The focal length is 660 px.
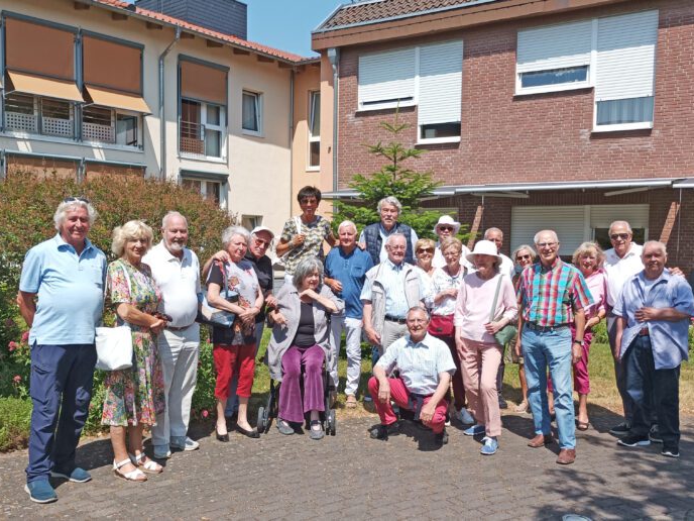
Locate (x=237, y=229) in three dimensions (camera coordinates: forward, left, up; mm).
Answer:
(6151, 1024, 288)

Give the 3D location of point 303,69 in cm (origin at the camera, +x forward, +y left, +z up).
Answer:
(2570, 171, 748)

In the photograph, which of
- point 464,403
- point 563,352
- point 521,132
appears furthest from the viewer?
point 521,132

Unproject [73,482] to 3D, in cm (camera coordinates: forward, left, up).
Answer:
(498, 207, -167)

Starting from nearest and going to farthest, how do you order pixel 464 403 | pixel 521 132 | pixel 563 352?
pixel 563 352
pixel 464 403
pixel 521 132

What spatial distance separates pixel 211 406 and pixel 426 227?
455 centimetres

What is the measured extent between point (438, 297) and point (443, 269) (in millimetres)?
343

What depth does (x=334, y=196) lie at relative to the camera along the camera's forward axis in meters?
18.1

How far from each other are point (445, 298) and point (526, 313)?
0.95m

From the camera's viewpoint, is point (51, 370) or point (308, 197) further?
point (308, 197)

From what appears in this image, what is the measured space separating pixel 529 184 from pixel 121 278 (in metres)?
12.1

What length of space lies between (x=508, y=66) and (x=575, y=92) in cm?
177

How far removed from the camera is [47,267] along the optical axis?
4.64 metres

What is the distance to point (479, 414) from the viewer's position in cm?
628

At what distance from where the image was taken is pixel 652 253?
5928 millimetres

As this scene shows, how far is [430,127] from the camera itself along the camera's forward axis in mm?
17268

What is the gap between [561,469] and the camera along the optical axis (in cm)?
553

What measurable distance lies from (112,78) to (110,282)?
16.9m

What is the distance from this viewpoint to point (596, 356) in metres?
10.6

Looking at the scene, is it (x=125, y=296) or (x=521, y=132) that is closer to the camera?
(x=125, y=296)

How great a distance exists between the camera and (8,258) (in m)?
6.87

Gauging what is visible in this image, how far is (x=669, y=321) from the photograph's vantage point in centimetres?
594

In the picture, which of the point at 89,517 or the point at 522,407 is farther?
the point at 522,407
